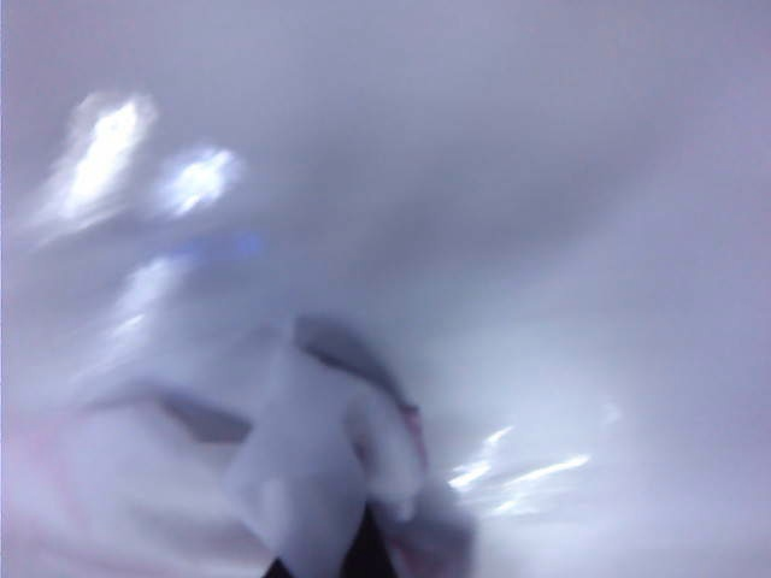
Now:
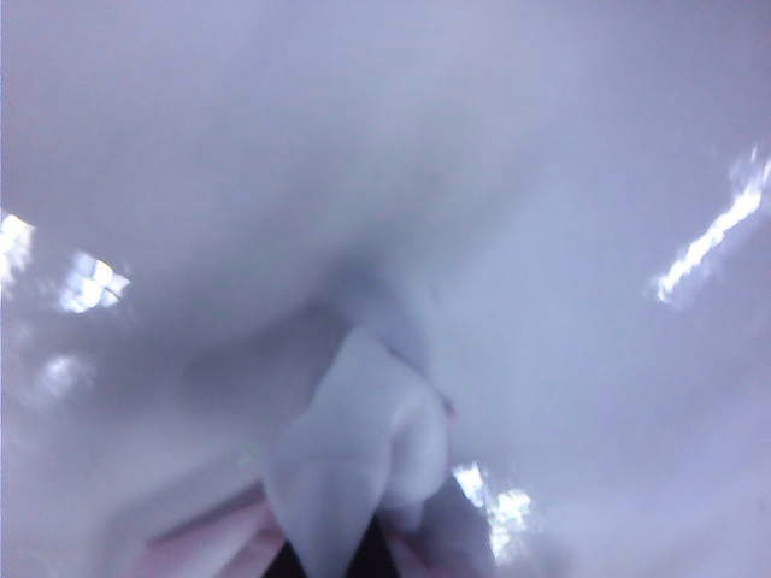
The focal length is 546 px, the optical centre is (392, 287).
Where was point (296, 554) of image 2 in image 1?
on the gripper
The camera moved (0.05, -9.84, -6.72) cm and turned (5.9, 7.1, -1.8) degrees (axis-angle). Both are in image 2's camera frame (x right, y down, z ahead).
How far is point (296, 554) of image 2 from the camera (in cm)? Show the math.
Match in image 1: it moves with the camera, so can't triangulate
Depth ≈ 7.9 cm
